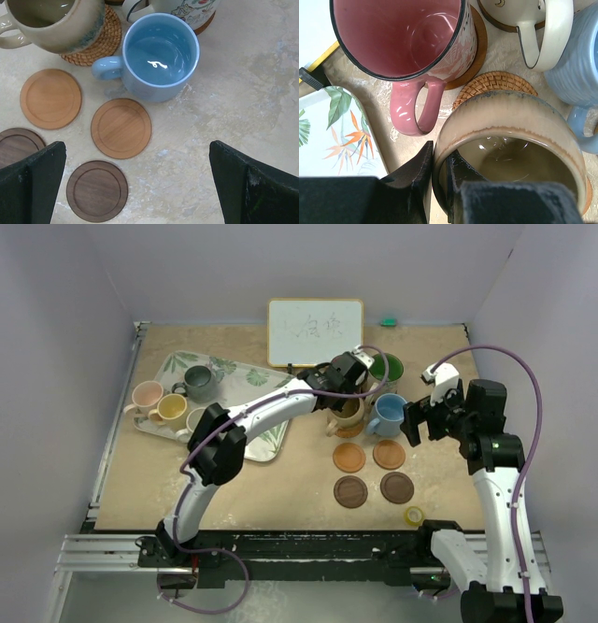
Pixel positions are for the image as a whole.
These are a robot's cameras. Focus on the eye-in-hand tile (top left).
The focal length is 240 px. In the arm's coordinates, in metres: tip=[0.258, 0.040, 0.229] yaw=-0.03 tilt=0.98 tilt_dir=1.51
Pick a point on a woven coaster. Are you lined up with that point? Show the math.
Woven coaster: at (110, 36)
Spot straight below the gripper: (131, 142)
Error right in the picture ≈ -0.032 m
Error up in the picture ≈ 0.161 m
Picture right, in the arm's axes = (cos(yaw), sin(yaw)) = (cos(-0.03), sin(-0.03)) = (1.000, -0.030)
Picture up, in the arm's axes = (-sin(yaw), cos(yaw)) = (0.030, 1.000)
Move = error right × picture right + error up × picture up = -0.032 × (1.000, -0.030) + 0.161 × (0.030, 1.000) = (-0.027, 0.162) m
New position = tip + move = (0.258, 0.040) + (-0.027, 0.162) = (0.231, 0.202) m
Length of the move = √((-0.027)² + 0.162²) = 0.164 m
Lined up (within 0.02 m)? 0.164 ≥ 0.02, so no
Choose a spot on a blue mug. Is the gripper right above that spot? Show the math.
Blue mug: at (160, 57)
Spot straight below the gripper: (131, 142)
Error right in the picture ≈ 0.043 m
Error up in the picture ≈ 0.127 m
Picture right, in the arm's axes = (cos(yaw), sin(yaw)) = (cos(-0.03), sin(-0.03)) = (1.000, -0.030)
Picture up, in the arm's axes = (-sin(yaw), cos(yaw)) = (0.030, 1.000)
Move = error right × picture right + error up × picture up = 0.043 × (1.000, -0.030) + 0.127 × (0.030, 1.000) = (0.047, 0.126) m
New position = tip + move = (0.258, 0.040) + (0.047, 0.126) = (0.305, 0.166) m
Length of the move = √(0.047² + 0.126²) = 0.134 m
Lined up (within 0.02 m)? 0.134 ≥ 0.02, so no
